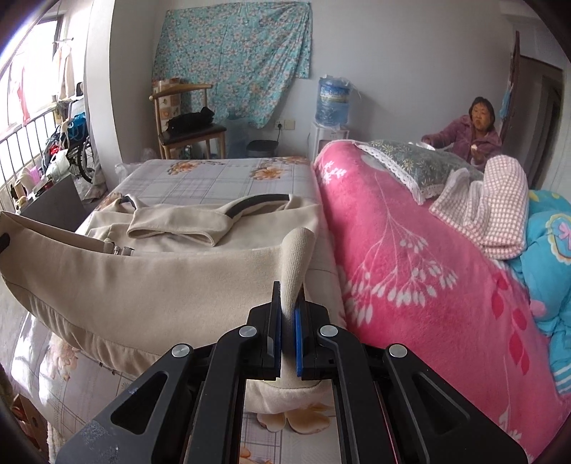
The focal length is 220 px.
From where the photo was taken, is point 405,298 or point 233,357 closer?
point 233,357

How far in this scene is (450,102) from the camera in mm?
1342

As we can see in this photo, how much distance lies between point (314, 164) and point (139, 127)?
61.60 inches

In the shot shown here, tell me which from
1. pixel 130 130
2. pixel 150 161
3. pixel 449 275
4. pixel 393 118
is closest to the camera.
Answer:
pixel 449 275

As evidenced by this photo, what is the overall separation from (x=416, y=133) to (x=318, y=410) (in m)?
2.151

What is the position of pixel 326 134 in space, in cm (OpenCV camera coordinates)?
(30.1, -73.0, 151.1)

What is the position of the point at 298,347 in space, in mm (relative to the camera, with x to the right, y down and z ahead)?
(5, 42, 73)

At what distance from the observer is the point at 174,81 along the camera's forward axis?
1245 mm

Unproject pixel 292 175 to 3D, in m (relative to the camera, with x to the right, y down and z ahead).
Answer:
(0.018, -0.141, 0.538)

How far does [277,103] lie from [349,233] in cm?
156.1

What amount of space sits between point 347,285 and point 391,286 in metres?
0.069

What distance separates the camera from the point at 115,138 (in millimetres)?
1136

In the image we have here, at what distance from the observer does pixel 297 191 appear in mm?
473

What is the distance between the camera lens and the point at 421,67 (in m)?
1.209

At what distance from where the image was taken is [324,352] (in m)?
0.071

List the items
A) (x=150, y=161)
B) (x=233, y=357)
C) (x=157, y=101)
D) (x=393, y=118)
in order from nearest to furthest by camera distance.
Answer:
(x=233, y=357)
(x=150, y=161)
(x=157, y=101)
(x=393, y=118)

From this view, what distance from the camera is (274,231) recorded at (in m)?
0.348

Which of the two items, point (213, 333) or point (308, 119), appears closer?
point (213, 333)

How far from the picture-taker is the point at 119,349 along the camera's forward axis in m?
0.149

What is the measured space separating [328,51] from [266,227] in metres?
1.709

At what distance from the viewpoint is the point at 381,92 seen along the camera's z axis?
4.705 ft

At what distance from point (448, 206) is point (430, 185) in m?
0.073

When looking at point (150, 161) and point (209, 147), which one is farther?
point (209, 147)
